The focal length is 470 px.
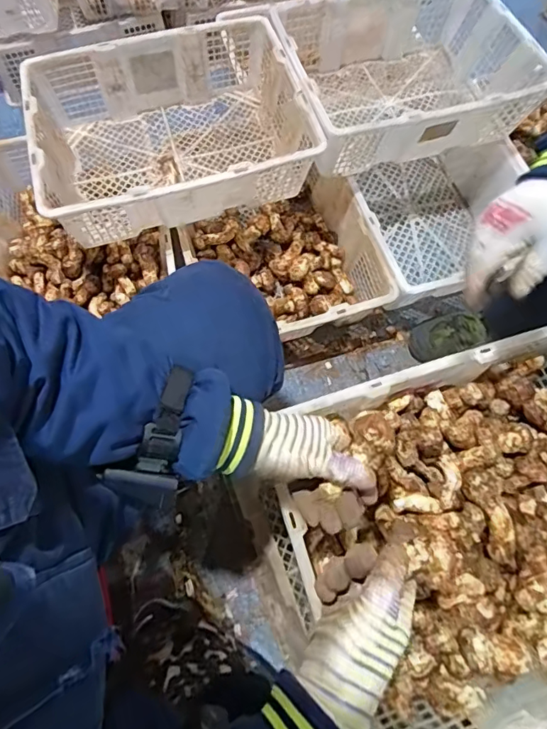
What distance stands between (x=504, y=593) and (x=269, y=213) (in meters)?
0.743

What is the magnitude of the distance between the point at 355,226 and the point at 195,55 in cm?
47.7

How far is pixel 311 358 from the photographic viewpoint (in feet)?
3.237

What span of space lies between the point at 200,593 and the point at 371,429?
535 mm

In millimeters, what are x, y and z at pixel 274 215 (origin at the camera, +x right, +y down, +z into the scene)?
(3, -340, 991)

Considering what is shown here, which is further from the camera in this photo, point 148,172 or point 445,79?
point 445,79

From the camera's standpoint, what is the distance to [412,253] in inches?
41.04

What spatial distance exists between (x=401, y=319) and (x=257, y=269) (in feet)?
1.066

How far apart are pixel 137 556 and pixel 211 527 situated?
0.427 feet

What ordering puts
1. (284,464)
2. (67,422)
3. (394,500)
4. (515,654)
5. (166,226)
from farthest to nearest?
(166,226)
(394,500)
(515,654)
(284,464)
(67,422)

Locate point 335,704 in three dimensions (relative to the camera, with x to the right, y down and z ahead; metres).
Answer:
(0.043, 0.237, 0.423)

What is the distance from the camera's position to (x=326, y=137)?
2.413 ft

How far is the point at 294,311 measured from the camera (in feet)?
3.123

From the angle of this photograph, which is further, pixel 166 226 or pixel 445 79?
pixel 445 79

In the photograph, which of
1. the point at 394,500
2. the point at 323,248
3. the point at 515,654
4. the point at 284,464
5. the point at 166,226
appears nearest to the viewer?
the point at 284,464

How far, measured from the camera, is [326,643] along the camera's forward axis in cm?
44.4

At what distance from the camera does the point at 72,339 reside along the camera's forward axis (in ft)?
1.276

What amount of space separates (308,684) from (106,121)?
3.125 ft

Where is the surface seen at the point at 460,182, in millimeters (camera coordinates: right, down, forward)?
(459, -455, 1098)

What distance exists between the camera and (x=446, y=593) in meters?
0.629

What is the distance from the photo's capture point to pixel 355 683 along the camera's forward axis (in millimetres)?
425

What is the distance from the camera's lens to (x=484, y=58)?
927mm

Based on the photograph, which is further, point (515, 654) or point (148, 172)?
point (148, 172)
